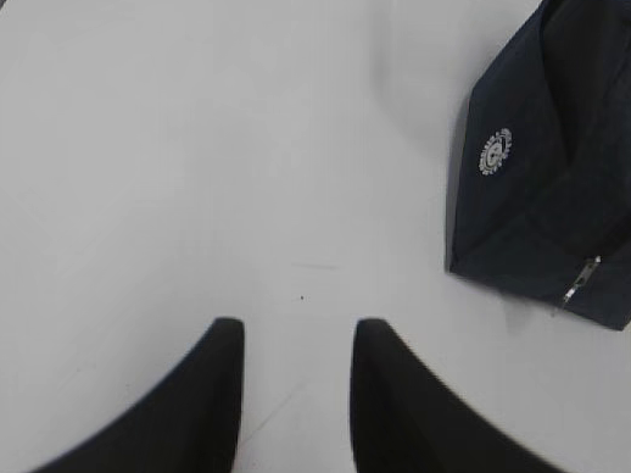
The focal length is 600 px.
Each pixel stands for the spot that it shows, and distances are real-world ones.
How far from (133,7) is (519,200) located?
0.454 m

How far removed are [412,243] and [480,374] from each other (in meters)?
0.109

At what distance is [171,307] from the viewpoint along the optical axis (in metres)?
0.411

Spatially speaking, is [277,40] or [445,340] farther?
[277,40]

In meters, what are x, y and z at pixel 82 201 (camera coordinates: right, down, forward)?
(-0.182, -0.027, 0.460)

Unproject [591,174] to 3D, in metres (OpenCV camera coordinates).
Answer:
(0.147, -0.033, 0.327)

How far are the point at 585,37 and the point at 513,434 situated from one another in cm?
23.3

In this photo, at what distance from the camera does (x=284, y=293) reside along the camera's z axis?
16.65 inches

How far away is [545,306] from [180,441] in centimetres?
39.3

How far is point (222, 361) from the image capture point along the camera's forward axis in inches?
3.89

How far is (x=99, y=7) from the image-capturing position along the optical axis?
2.006 feet

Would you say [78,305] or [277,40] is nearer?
[78,305]

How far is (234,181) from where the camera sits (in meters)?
0.484

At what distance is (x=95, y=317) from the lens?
40.3 cm

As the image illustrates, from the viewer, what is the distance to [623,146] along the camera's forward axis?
0.314 meters

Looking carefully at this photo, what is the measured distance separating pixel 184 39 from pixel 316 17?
0.461ft

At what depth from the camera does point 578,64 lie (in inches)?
13.36

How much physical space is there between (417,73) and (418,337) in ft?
0.928

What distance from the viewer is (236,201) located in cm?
47.1

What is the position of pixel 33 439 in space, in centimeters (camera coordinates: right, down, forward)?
(-16.5, 11.9, 35.2)

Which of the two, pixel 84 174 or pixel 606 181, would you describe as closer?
pixel 606 181
